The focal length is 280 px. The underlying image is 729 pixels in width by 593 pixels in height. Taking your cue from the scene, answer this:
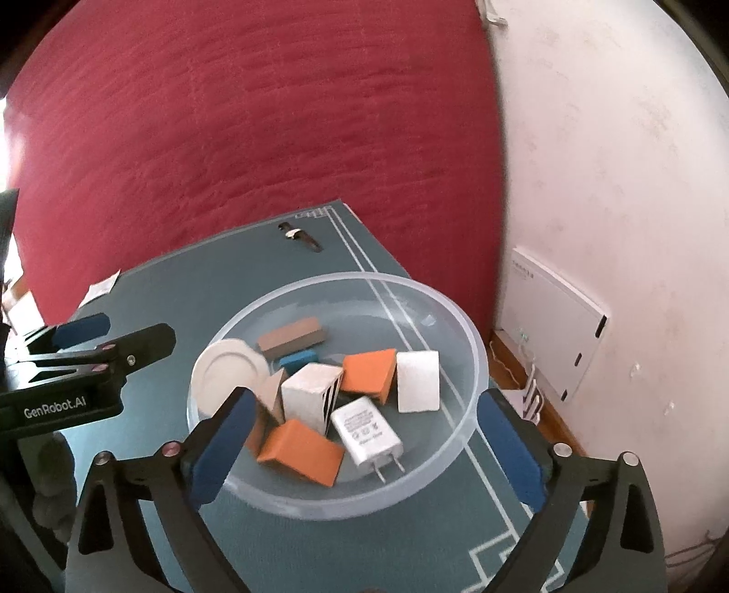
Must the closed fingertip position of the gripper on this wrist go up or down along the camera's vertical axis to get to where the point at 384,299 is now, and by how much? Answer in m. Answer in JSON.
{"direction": "up", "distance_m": 0.046}

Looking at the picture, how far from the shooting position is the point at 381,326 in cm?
26.4

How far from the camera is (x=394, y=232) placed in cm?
72.4

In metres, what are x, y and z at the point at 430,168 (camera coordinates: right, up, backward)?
(0.169, 0.365, -0.651)

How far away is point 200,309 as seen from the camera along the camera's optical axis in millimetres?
335

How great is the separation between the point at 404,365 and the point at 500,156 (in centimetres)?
77.9

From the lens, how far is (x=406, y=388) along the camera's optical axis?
18.8cm

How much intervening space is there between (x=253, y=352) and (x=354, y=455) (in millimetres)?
108

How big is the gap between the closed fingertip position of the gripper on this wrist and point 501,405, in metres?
0.062

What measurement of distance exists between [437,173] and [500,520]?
73.4 cm

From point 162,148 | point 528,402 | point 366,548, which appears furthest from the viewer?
point 528,402

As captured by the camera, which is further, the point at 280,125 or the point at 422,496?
the point at 280,125

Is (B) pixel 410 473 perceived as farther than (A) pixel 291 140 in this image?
No

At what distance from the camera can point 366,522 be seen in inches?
5.10

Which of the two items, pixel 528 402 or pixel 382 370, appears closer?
pixel 382 370

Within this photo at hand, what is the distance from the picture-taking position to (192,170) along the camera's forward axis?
0.510 m

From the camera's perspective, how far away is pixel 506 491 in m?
0.128

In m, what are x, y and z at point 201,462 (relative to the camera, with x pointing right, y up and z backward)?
(-0.047, -0.044, -0.061)

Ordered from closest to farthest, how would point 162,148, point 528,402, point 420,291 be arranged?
point 420,291, point 162,148, point 528,402

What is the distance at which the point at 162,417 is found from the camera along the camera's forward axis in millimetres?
196

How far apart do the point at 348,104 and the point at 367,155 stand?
13.8cm

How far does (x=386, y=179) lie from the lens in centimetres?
64.3

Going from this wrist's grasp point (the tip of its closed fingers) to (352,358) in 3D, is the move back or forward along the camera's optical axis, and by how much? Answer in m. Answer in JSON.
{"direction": "forward", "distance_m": 0.075}

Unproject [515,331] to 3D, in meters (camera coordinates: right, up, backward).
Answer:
(0.522, -0.078, -0.882)

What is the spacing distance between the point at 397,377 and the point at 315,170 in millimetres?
565

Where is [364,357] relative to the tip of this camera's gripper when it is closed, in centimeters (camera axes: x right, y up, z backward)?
(-0.2, 0.3, -6.4)

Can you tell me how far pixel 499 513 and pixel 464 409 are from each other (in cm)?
7.4
